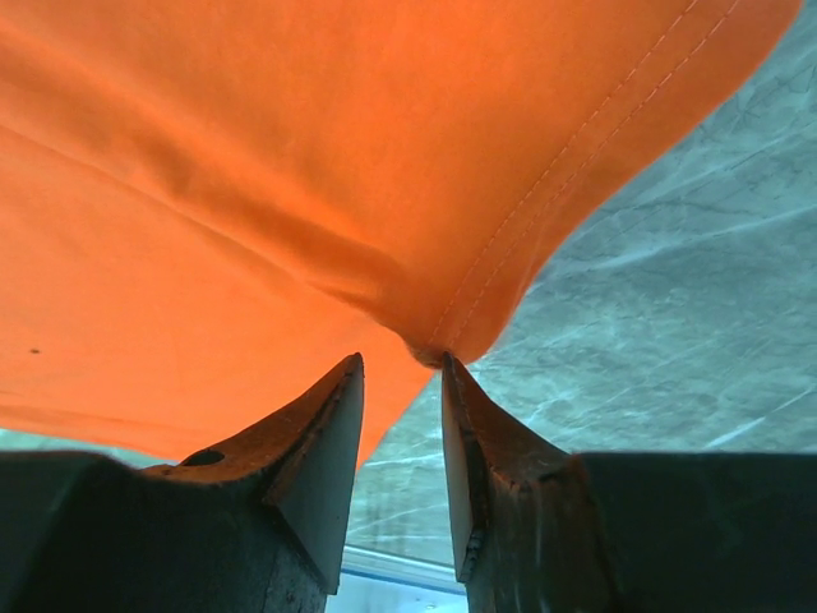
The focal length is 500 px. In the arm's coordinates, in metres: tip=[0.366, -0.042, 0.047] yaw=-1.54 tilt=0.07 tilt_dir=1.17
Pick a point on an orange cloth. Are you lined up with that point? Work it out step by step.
Orange cloth: pixel (257, 190)
Going straight down, the gripper lands at: (405, 323)
Offset right in the picture ≈ -0.040 m
Offset up in the picture ≈ 0.043 m
Picture right, in the arm's axes = (cos(yaw), sin(yaw)) = (cos(-1.54), sin(-1.54)) = (0.031, -1.000)
Picture up, in the arm's axes = (-sin(yaw), cos(yaw)) = (1.000, 0.031)
Move = offset right * picture right + offset up * picture up = -0.040 * (0.031, -1.000) + 0.043 * (1.000, 0.031) = (0.042, 0.041) m
New position = tip + move = (0.366, -0.042) + (0.042, 0.041) = (0.408, -0.001) m
Distance to move = sqrt(0.042^2 + 0.041^2) = 0.059 m
Lined up (within 0.02 m)? 0.059 >= 0.02, so no
